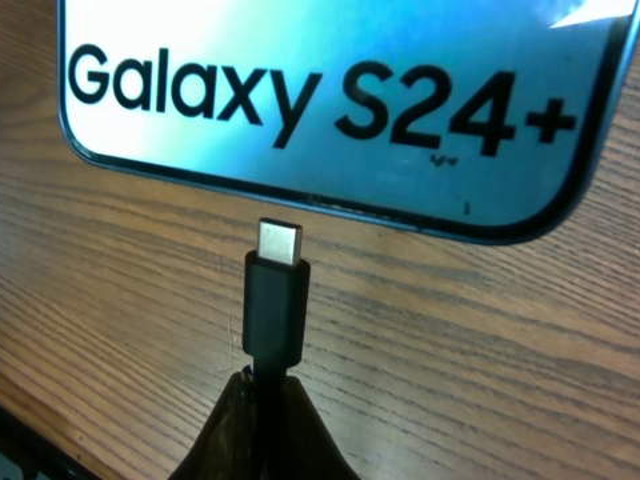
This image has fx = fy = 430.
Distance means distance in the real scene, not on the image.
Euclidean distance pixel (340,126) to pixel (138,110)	3.1 cm.
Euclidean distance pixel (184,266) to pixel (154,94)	18.0 cm.
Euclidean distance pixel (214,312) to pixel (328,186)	18.6 cm.
